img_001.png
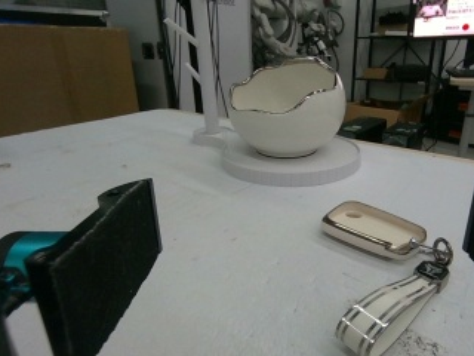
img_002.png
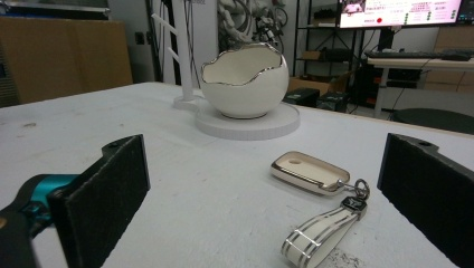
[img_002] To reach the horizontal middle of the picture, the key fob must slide left.
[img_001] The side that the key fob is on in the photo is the right.
